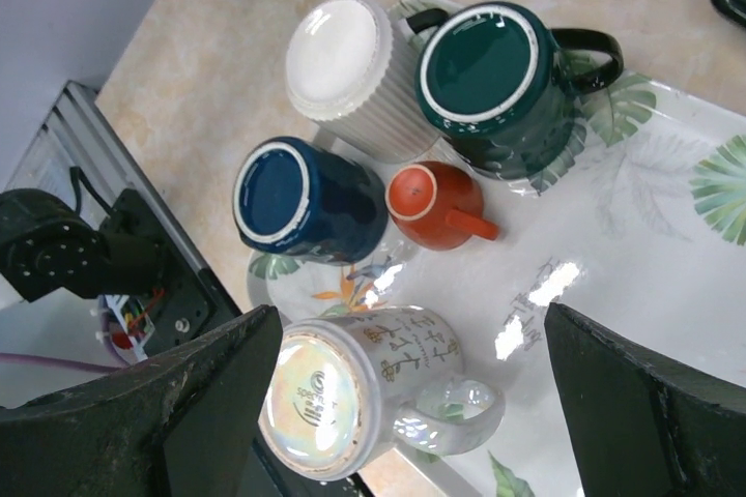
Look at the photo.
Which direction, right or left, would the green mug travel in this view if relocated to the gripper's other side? left
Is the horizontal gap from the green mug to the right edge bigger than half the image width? no
